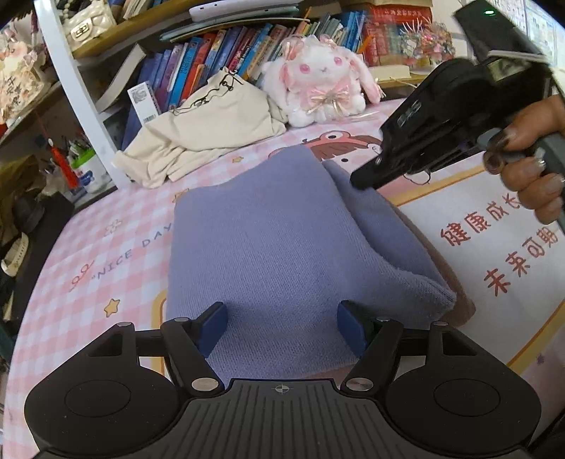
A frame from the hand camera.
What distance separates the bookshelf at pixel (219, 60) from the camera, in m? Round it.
I'd estimate 0.45m.
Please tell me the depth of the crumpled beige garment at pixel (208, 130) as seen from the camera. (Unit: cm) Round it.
Maybe 44cm.
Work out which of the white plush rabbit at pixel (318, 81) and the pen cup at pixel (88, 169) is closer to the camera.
It's the white plush rabbit.
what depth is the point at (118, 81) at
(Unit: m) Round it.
The camera is 0.38m from the point at (118, 81).
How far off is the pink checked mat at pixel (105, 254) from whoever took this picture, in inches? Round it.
It's roughly 13in from the lens.
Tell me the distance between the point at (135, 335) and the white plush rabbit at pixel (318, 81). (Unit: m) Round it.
I get 0.46m.
